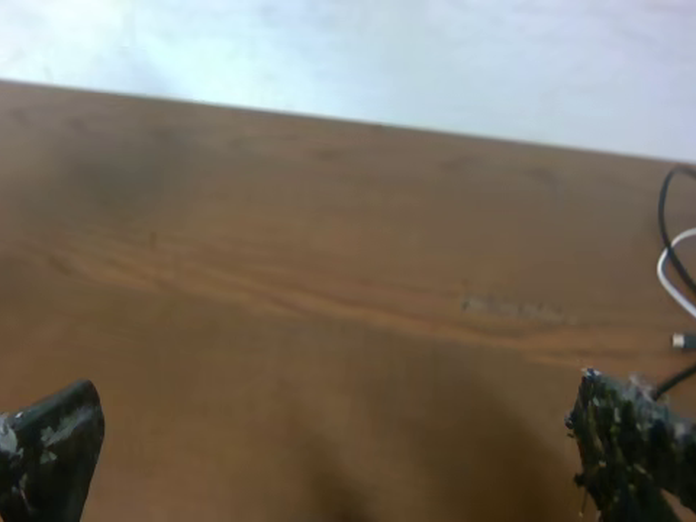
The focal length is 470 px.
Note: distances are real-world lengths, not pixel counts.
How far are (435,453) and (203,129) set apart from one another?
45.1 centimetres

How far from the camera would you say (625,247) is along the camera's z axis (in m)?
0.411

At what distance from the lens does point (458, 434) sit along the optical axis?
0.258m

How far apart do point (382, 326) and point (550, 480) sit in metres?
0.129

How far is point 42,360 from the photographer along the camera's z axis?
27.7cm

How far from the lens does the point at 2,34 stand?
610mm

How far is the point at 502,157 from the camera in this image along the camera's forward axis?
53.6 cm

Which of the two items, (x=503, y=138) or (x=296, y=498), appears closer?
(x=296, y=498)

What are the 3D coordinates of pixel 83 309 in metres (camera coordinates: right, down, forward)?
(-0.180, 0.033, 0.311)

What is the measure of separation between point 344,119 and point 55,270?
380 mm

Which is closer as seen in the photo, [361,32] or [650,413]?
[650,413]

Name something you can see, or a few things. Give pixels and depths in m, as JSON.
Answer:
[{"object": "white wall", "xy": [450, 58], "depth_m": 0.532}]

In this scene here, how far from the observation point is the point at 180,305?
0.321 m

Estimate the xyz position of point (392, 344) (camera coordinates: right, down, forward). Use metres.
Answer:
(0.028, 0.054, 0.306)

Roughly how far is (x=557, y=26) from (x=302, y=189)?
31.9 centimetres

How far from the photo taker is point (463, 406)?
0.891 ft

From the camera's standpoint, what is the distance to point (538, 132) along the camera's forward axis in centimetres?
56.4

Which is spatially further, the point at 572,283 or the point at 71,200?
the point at 71,200
